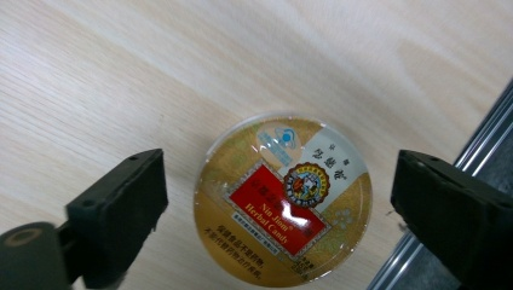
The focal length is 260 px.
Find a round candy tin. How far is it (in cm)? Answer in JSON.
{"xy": [283, 196], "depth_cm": 10.0}
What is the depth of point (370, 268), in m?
0.137
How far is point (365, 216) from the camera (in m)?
0.105
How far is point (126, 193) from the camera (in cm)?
6.8
